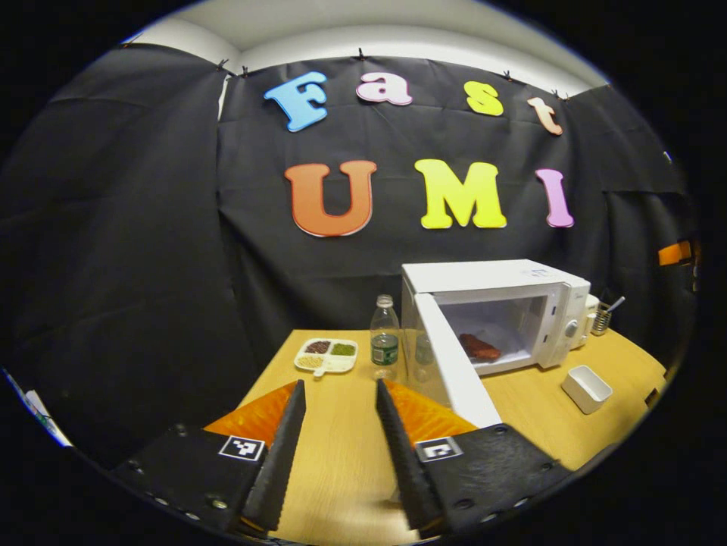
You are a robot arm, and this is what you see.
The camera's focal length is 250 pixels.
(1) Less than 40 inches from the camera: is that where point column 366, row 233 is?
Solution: yes
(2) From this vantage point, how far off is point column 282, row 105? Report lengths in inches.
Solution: around 26.1 inches
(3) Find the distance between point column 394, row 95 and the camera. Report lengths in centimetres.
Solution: around 69.2 centimetres
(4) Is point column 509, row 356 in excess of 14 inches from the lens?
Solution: yes
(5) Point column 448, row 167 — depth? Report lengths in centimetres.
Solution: around 75.7 centimetres
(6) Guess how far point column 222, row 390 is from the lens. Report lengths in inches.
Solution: around 24.9 inches
